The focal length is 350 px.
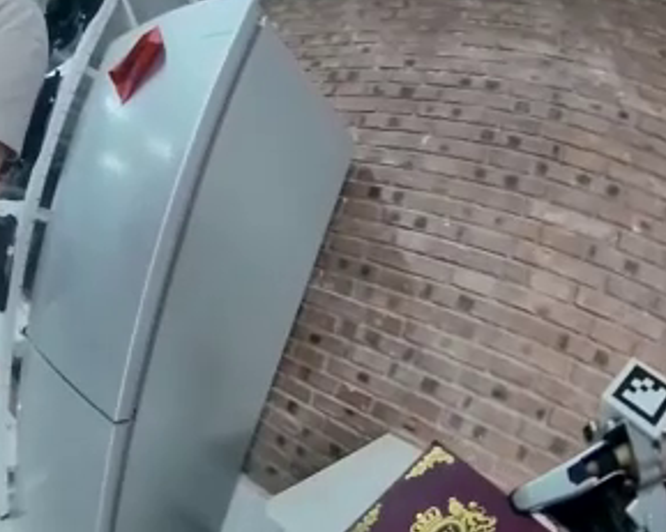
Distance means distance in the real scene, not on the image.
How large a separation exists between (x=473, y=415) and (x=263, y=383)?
1.927 ft

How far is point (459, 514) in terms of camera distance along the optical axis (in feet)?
0.907

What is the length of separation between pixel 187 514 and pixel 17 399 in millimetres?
647

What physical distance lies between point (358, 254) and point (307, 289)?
0.191m

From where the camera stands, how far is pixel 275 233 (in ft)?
2.736

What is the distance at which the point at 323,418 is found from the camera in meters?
0.978

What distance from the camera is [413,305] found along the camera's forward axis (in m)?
0.969

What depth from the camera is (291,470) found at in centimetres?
96.7

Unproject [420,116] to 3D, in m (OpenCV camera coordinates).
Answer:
(0.273, -0.466, 1.106)

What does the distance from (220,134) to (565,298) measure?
2.811 ft

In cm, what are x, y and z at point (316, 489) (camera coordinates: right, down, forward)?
(-1.5, 33.5, 45.5)

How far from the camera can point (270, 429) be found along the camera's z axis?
3.386 feet

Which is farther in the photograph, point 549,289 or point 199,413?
point 549,289

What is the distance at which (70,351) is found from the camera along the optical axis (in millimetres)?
599

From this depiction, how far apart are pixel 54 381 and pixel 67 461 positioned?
0.644ft

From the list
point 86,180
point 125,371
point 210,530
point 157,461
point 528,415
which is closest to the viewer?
point 125,371

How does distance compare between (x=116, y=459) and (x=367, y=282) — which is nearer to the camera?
(x=116, y=459)

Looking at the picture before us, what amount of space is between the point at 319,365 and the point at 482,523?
0.791 meters

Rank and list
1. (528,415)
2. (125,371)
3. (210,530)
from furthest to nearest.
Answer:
(210,530), (528,415), (125,371)

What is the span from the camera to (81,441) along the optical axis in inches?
21.29

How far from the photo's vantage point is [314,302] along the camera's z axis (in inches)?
42.83

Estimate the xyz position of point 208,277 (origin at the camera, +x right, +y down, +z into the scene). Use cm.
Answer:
(-24.5, 1.6, 66.9)

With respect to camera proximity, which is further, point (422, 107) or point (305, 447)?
point (422, 107)
